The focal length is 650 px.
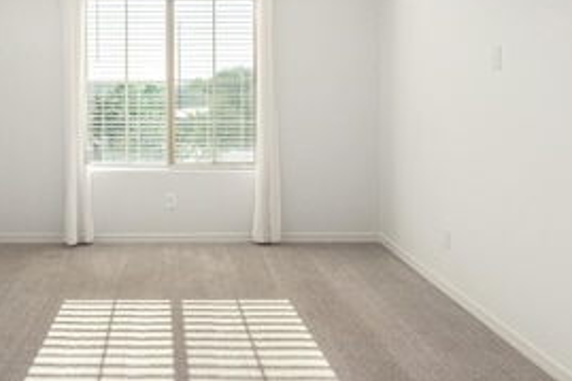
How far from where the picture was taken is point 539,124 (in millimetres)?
3386

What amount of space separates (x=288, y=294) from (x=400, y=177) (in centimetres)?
151

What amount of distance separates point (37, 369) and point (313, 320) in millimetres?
1594

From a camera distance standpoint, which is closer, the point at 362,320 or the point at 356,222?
the point at 362,320

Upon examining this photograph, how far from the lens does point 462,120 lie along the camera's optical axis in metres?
4.22

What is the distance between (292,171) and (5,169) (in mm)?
2463

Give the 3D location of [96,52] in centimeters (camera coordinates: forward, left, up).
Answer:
(529, 162, 118)

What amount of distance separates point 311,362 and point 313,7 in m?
3.16

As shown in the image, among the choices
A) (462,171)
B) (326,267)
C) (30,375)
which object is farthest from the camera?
(326,267)

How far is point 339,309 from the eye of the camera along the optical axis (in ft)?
13.7

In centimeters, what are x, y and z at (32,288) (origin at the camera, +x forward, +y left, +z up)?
(424, 169, -66)

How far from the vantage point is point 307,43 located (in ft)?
18.1

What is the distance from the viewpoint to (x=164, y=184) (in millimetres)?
5520

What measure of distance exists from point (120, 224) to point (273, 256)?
1.33 metres

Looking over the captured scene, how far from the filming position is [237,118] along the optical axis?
5617mm

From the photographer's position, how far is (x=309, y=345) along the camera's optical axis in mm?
3608

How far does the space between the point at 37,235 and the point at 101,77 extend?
57.5 inches

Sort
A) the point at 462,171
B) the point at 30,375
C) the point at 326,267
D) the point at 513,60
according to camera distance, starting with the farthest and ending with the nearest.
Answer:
the point at 326,267 > the point at 462,171 > the point at 513,60 > the point at 30,375

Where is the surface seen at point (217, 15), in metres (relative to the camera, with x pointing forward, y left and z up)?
(5.42, 0.58, 1.50)

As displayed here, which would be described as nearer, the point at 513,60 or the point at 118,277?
the point at 513,60

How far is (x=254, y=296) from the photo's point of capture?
434 centimetres

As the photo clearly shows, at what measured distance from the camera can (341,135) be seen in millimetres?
5711

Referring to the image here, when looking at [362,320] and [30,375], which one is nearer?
[30,375]
